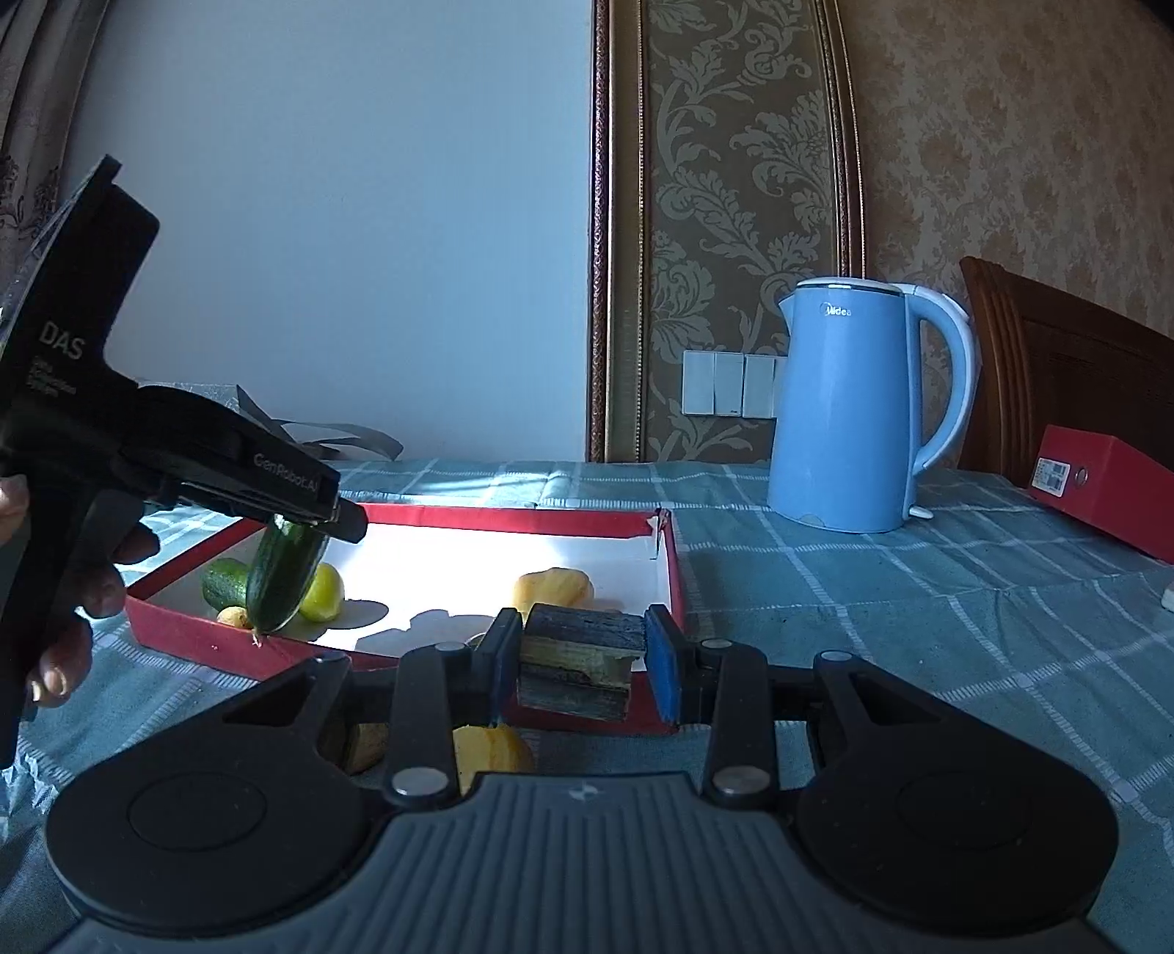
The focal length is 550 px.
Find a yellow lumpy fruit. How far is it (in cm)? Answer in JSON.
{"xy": [552, 588], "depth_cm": 29.7}
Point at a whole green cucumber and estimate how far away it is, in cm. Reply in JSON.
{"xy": [224, 580], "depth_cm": 26.6}
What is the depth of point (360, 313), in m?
0.784
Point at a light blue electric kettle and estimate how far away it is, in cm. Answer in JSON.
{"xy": [851, 412], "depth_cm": 45.3}
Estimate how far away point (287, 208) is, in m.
0.749
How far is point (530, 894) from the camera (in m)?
0.040
